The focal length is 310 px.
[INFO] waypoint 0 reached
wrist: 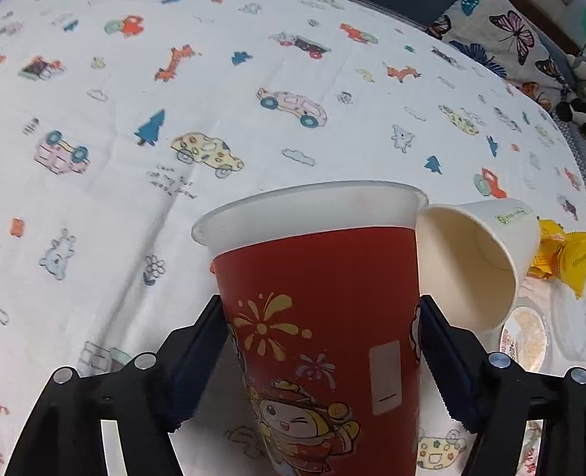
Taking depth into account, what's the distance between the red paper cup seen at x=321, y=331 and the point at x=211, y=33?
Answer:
10.4 inches
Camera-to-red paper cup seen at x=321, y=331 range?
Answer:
3.2 inches
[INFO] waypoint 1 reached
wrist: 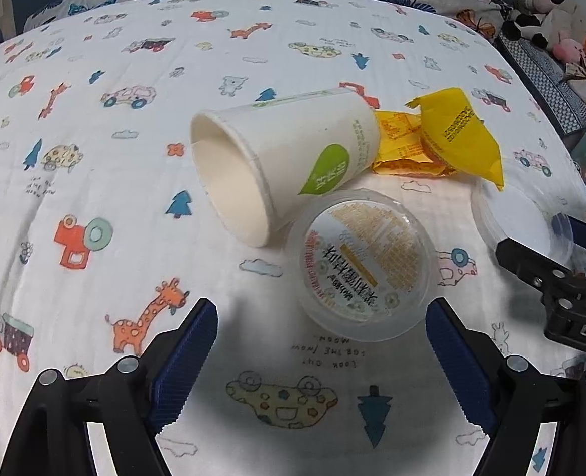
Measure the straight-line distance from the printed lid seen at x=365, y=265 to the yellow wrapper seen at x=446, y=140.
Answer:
3.4 inches
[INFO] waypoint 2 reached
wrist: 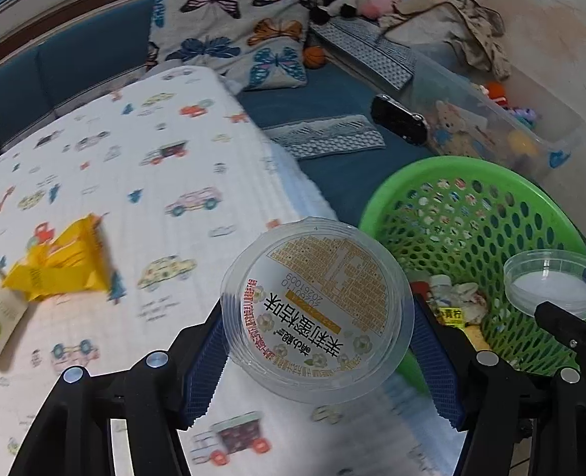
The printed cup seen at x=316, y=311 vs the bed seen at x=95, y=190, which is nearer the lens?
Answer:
The printed cup
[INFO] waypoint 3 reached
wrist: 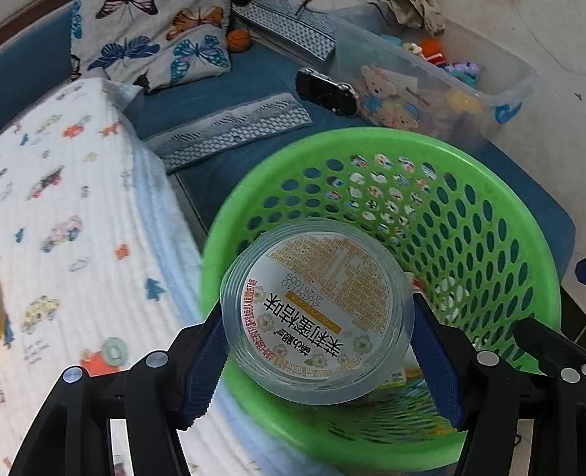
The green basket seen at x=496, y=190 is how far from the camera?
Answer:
9.0 inches
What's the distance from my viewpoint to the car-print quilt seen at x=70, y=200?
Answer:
9.3 inches
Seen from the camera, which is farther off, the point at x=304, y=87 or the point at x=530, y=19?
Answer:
The point at x=304, y=87
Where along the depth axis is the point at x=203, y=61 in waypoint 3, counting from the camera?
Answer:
32.6 inches
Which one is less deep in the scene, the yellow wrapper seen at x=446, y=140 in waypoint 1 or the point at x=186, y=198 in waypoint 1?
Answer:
The yellow wrapper seen at x=446, y=140 in waypoint 1
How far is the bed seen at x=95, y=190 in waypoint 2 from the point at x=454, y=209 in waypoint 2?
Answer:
16.4 inches
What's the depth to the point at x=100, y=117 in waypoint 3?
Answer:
11.7 inches
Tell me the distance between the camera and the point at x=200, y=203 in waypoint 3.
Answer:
24.1 inches
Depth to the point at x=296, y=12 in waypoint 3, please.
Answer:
29.8 inches
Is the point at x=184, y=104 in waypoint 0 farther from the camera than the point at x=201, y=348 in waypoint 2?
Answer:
Yes
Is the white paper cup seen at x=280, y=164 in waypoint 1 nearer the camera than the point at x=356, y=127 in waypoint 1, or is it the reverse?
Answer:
The white paper cup seen at x=280, y=164 in waypoint 1
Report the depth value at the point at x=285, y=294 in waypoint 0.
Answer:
3.3 inches
